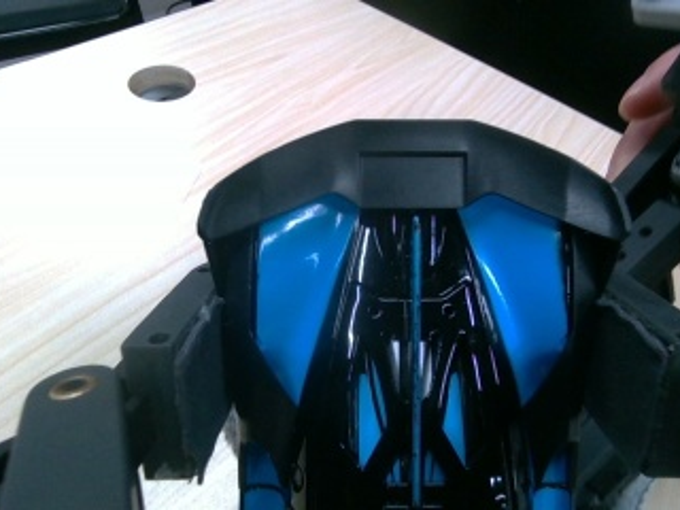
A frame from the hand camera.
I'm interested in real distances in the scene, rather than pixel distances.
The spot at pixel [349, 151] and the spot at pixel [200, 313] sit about 3.4 cm from each other.
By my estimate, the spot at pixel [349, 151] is 7.1 cm from the camera.
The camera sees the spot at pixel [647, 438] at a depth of 6.1 cm.
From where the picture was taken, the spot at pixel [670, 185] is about 13.7 cm away.
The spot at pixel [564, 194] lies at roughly 7.0 cm from the camera.
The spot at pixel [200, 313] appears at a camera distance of 7.3 cm.
